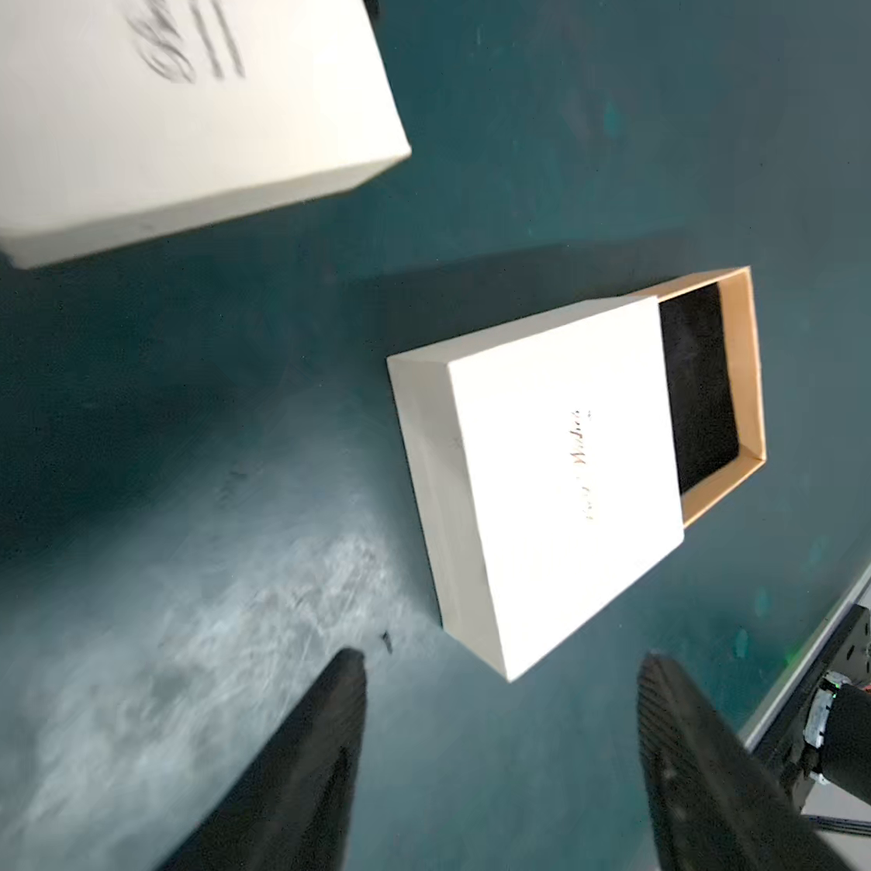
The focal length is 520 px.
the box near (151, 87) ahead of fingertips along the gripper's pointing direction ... 41 mm
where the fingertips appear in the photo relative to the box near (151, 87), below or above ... below
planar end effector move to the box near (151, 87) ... left 62 mm, up 91 mm
